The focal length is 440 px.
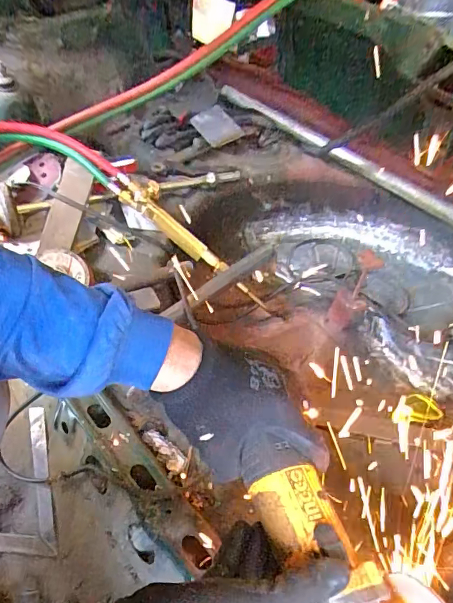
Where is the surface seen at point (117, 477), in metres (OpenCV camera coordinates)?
(-0.123, 0.199, 0.448)

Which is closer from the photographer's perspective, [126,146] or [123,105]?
[123,105]

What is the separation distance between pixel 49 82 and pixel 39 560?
895 millimetres

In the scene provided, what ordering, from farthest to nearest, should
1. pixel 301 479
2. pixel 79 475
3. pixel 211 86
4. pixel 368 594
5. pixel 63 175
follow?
pixel 211 86, pixel 63 175, pixel 79 475, pixel 301 479, pixel 368 594

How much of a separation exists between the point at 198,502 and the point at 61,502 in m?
0.223

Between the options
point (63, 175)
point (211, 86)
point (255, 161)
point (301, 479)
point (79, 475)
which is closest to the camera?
point (301, 479)

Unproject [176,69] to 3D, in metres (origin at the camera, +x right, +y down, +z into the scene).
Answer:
(-0.103, -0.373, 0.866)

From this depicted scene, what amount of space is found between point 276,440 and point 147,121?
81.6 cm

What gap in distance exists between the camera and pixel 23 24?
970mm

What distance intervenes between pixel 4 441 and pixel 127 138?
706 millimetres

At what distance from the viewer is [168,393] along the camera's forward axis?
1.107ft

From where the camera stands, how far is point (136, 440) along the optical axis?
49.3 cm

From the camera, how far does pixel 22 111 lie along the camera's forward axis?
84.0cm

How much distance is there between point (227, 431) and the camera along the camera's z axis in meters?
0.346

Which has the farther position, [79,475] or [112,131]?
[112,131]

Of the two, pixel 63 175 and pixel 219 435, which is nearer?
pixel 219 435

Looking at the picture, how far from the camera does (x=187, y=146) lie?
100.1 cm

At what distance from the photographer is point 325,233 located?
105.9 centimetres

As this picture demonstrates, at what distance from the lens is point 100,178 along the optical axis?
2.605ft

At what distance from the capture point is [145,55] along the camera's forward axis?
1184 mm

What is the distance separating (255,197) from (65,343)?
0.723 metres

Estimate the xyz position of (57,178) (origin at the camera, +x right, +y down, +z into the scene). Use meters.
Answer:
(-0.308, -0.200, 0.809)

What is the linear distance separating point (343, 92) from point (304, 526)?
104.4 centimetres
